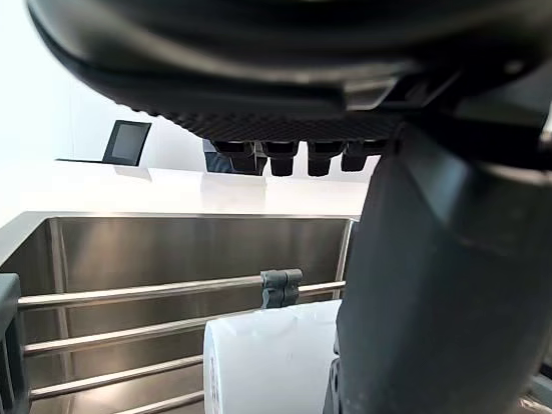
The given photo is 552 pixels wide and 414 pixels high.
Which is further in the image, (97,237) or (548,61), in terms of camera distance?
(97,237)

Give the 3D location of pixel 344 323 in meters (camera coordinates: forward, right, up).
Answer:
(0.074, 0.018, -0.030)

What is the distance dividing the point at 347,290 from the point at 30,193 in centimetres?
59.4

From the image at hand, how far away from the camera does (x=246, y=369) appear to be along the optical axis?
115mm

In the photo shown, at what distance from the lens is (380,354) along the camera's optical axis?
60mm

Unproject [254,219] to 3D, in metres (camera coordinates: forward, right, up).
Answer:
(0.401, -0.027, -0.017)

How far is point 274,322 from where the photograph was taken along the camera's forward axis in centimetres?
12.6

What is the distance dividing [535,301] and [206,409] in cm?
12.9

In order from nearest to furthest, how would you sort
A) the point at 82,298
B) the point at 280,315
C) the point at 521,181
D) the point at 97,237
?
the point at 521,181 < the point at 280,315 < the point at 82,298 < the point at 97,237

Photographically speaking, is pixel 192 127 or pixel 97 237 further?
pixel 97 237

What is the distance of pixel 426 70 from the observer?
4.6cm

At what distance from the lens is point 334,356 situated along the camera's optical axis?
0.123 metres

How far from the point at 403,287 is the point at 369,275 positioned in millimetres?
11

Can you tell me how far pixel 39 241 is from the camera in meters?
0.263

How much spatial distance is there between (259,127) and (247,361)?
0.092 m

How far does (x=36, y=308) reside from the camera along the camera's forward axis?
0.141 m

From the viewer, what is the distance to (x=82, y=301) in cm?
17.1

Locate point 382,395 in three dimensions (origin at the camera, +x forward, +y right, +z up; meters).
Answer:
(0.061, 0.023, -0.040)

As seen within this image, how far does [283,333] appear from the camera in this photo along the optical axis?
12.5cm

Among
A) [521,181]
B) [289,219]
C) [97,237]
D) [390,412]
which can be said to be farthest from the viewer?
[289,219]

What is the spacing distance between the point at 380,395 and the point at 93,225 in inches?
13.07

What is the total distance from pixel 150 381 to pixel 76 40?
0.258m

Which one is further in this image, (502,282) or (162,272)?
(162,272)
